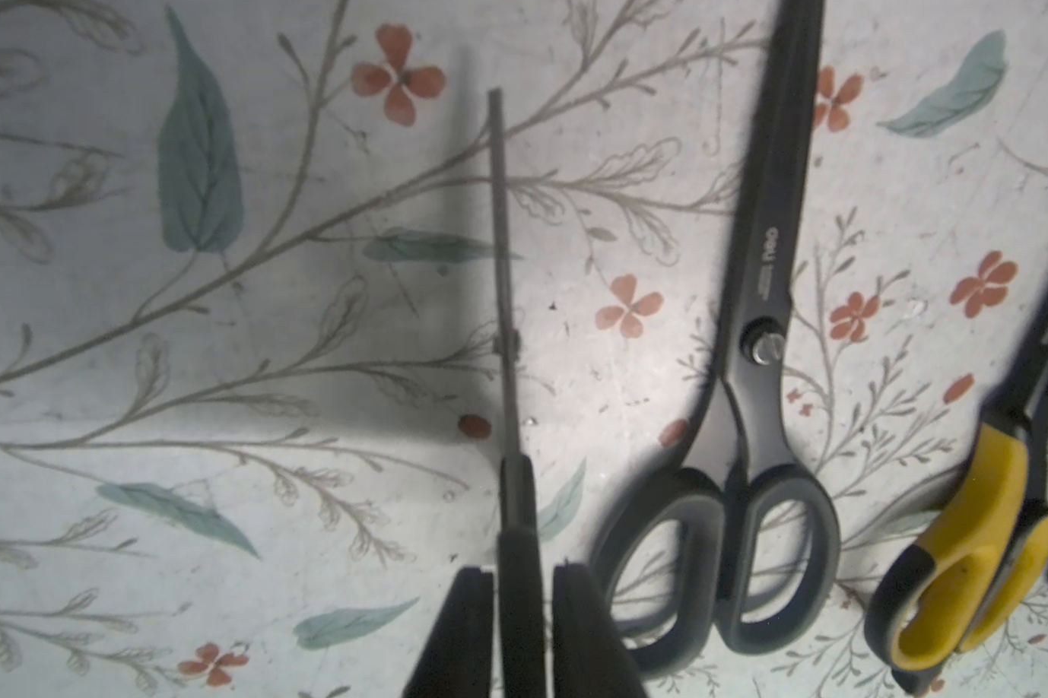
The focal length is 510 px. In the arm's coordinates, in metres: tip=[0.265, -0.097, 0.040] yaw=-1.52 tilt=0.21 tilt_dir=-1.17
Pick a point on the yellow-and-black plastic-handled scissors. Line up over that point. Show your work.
Yellow-and-black plastic-handled scissors: pixel (975, 563)
Where the gripper would land: (516, 591)
Gap right in the image ≈ 0.143 m
Gap up in the image ≈ -0.042 m, ignoring height (the point only appears above the landing spot because of the viewpoint)
Image right, in the arm's axes = (cos(yaw), sin(yaw)) = (cos(-1.52), sin(-1.52)) = (0.051, -0.999)
Image up, in the arm's axes = (-sin(yaw), cos(yaw)) = (0.999, 0.051)
Move = gap right × image right + gap up × image up = 0.143 × (0.051, -0.999) + (-0.042) × (0.999, 0.051) = (-0.035, -0.145) m
Goal = tip + move = (0.265, -0.097) + (-0.035, -0.145) = (0.230, -0.242) m
Length of the move = √((-0.035)² + (-0.145)²) = 0.149 m
Lined up before moving (within 0.02 m)? 0.149 ≥ 0.02, so no
